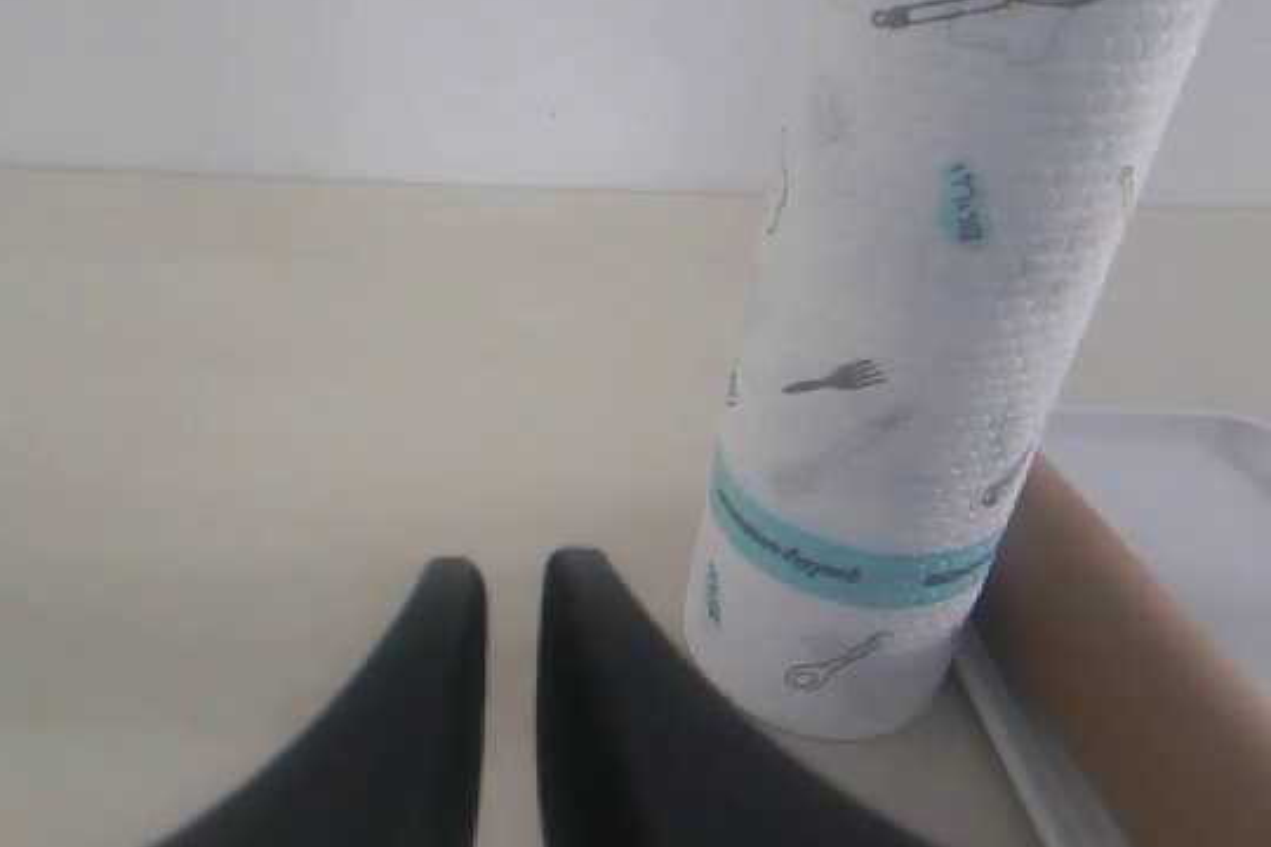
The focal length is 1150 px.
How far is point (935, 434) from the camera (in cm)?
27.9
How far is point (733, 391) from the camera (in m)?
0.32
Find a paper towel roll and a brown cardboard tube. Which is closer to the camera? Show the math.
Paper towel roll: pixel (919, 292), depth ≈ 26.0 cm
Brown cardboard tube: pixel (1145, 669), depth ≈ 31.0 cm
Depths: 26.0 < 31.0
Closer: paper towel roll
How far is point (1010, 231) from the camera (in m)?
0.25
